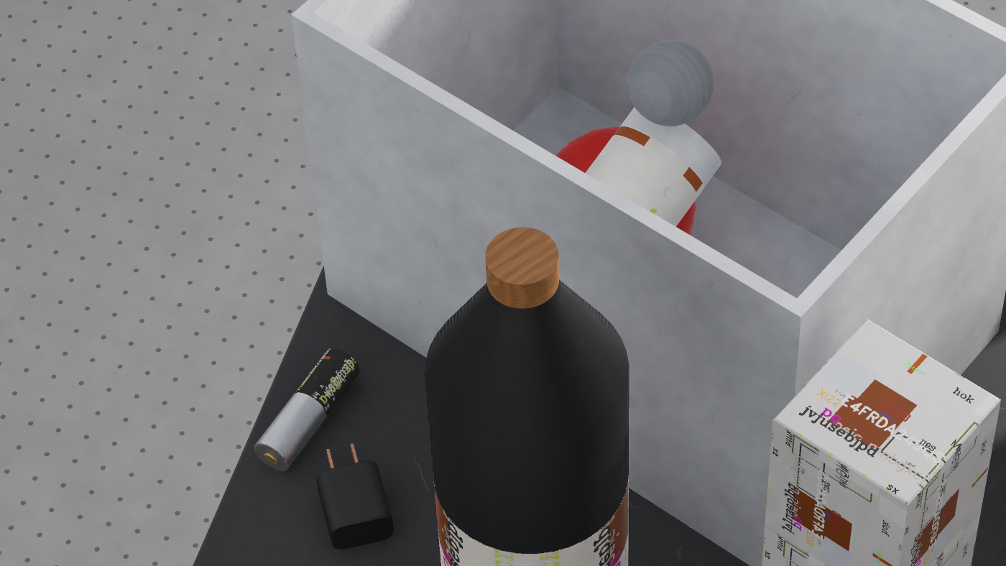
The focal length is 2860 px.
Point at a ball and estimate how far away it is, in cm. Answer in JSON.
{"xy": [670, 82], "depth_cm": 140.1}
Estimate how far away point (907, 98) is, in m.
1.429
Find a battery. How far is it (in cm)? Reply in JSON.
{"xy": [307, 409], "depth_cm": 147.9}
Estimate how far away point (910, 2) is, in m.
1.379
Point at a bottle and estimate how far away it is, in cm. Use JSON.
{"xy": [529, 419], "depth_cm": 119.3}
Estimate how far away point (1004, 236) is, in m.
1.442
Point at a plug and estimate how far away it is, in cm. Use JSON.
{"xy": [354, 503], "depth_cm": 143.9}
